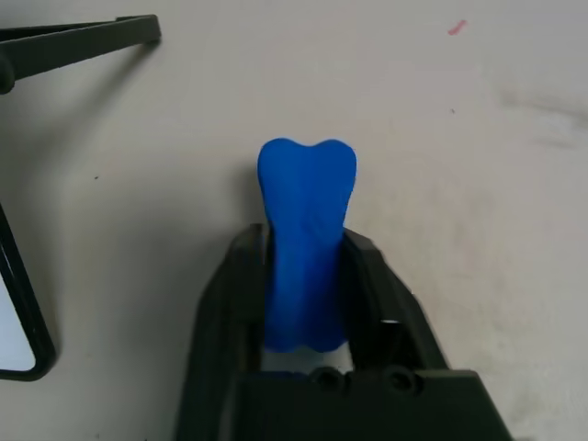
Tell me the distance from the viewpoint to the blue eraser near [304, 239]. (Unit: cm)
12
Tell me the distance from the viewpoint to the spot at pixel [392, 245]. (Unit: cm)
14
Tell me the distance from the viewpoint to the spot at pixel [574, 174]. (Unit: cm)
14
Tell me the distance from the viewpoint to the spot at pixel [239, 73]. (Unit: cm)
17
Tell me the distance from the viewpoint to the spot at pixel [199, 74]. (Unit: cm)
17
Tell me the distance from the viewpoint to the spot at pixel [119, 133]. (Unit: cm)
17
